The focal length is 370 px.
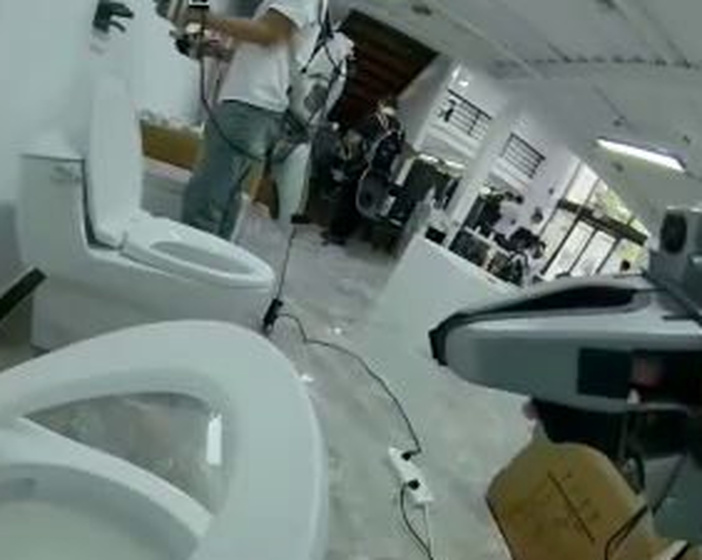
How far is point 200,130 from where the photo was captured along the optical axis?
2.343 metres

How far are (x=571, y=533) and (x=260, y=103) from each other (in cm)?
170.3

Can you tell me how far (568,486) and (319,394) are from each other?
94.7 centimetres

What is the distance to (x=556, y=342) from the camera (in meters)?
0.141

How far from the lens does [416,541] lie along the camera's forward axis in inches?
37.96

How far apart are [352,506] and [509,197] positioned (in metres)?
6.021

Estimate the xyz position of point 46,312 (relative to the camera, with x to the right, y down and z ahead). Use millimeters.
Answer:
(-875, 36, 887)

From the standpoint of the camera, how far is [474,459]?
1609mm

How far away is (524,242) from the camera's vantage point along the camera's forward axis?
5.792 m

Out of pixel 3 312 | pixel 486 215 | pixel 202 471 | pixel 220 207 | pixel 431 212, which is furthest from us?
pixel 486 215

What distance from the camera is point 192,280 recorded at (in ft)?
2.958

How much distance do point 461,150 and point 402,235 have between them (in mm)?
1705

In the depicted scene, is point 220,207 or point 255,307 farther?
point 220,207

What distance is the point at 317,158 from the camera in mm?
5268

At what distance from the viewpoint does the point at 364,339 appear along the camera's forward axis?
222.7 cm

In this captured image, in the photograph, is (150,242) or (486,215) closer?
(150,242)

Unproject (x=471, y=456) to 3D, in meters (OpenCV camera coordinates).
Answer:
(0.587, 0.762, 1.620)
